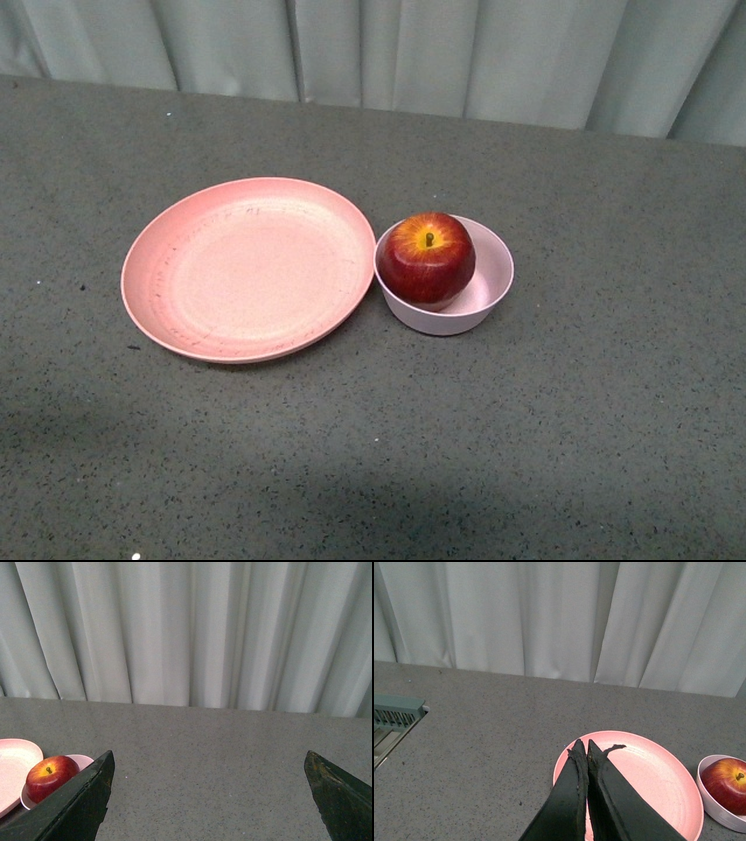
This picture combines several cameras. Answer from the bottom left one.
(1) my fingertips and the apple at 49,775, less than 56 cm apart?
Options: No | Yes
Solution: Yes
